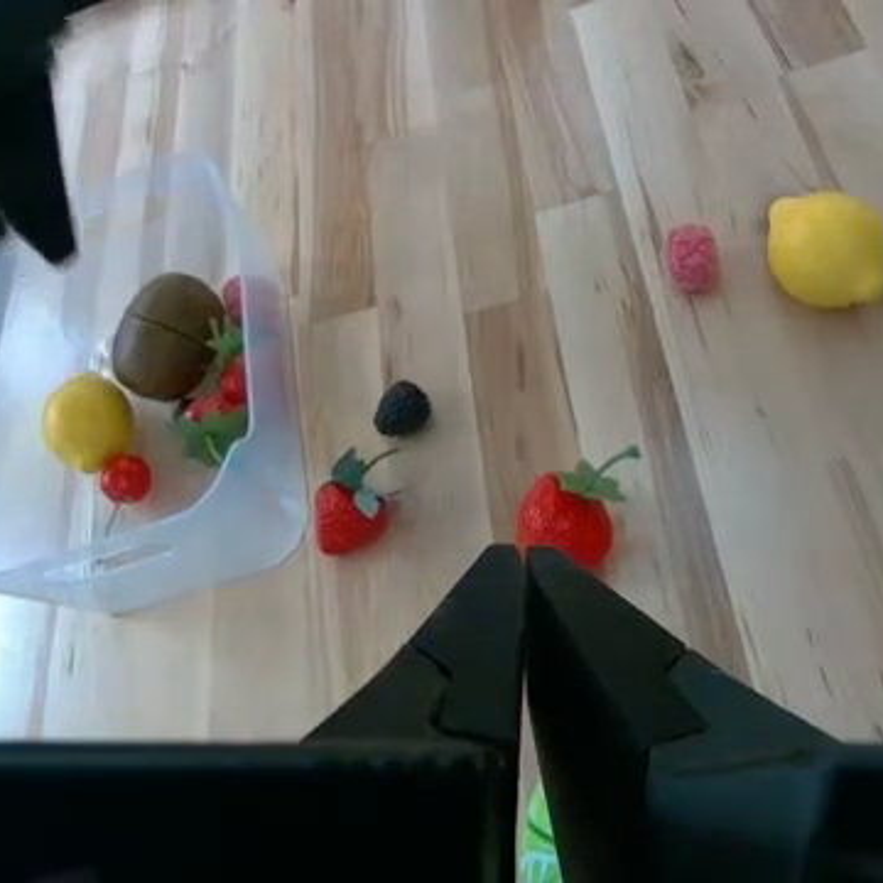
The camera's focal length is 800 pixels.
[request] If a reach ended at the yellow lemon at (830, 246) instead of the pink berry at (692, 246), which way must the arm go to fix it, right or left?
[reply] left
[request] In standard pixel coordinates, does the pink berry have a larger x-coordinate than the yellow lemon?
[reply] no
[request] If I flick the container at (28, 538) sideways toward whichever left-or-right border of the image is closest, does it go left or right?
[reply] left
